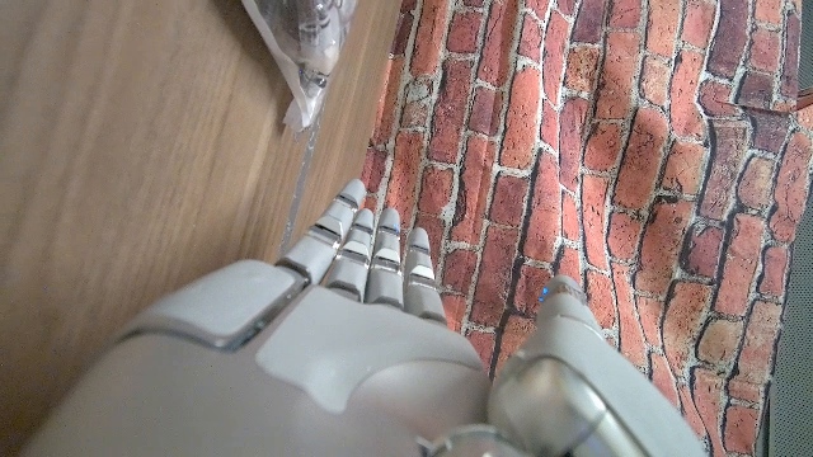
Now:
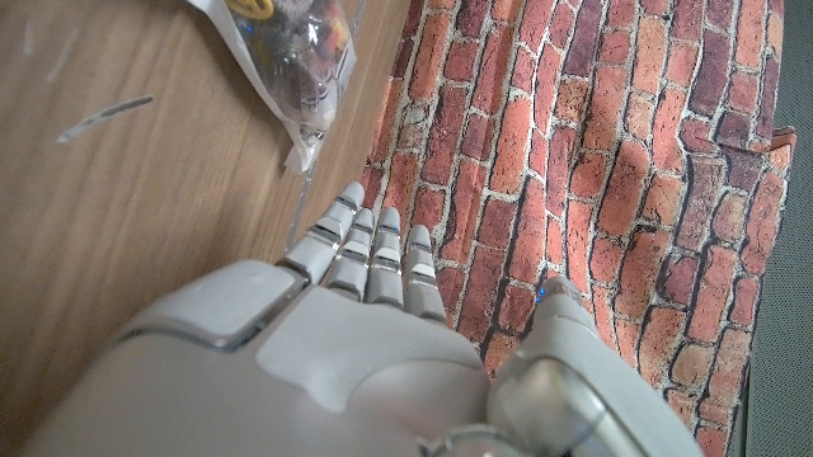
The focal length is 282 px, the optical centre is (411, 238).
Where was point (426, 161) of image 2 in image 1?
[431, 140]
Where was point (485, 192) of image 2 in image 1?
[496, 168]
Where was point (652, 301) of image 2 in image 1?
[675, 276]
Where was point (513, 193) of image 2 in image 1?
[525, 168]
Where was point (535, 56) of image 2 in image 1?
[542, 23]
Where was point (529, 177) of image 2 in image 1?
[541, 150]
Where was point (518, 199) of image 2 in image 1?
[531, 174]
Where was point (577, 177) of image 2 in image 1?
[590, 149]
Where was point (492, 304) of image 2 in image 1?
[506, 285]
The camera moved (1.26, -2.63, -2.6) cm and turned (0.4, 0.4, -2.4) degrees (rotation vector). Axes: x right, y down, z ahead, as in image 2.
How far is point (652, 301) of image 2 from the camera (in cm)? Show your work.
In image 1: (675, 276)
Lens distortion: small
With the camera's turn undone = (675, 276) rotated by (-0.4, -0.4, 2.4) degrees = (670, 289)
Shift in x = 670 − 652 = 18 px
Pixels from centre = 670 − 411 = 259 px
Depth = (focal length × move right − pixels from centre × move ahead) / shift = (282 × 1.26 − 259 × (-2.6)) / 18 = (355.32 − (-673.4)) / 18 = 1028.72 / 18 = 57.2 cm
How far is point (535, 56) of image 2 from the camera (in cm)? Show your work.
In image 1: (542, 23)
Lens distortion: small, but non-square pixels can throw off triangulation
Estimated depth ≈ 58.0 cm
